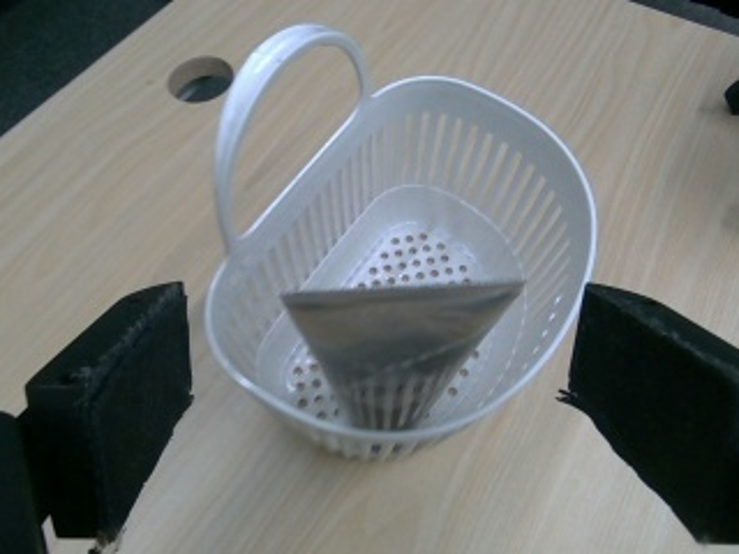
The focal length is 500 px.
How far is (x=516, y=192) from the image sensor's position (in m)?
0.243

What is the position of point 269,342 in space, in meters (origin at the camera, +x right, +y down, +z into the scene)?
(-0.050, 0.032, 0.243)

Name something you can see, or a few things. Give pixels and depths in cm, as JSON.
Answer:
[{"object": "grey cone-shaped pouch", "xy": [402, 335], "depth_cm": 14.2}, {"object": "basket wall", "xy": [550, 208], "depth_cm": 22.3}]

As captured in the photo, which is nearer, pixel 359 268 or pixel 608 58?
pixel 359 268

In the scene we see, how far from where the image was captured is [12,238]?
0.300m

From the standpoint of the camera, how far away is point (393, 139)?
0.815ft

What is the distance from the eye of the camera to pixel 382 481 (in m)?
0.242

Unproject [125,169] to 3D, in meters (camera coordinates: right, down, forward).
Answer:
(-0.164, -0.072, 0.326)

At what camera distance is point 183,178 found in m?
0.323

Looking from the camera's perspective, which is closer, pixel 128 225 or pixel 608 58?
pixel 128 225

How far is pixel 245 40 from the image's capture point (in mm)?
385

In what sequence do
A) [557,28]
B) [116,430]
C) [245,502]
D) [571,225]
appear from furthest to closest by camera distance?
[557,28] → [245,502] → [571,225] → [116,430]

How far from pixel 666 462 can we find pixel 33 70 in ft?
5.359

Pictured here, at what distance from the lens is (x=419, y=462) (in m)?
0.246

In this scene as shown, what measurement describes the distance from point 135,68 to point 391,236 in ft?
0.804

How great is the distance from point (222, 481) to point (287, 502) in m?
0.033

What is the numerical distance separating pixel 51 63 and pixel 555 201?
4.993ft

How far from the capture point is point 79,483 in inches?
2.51
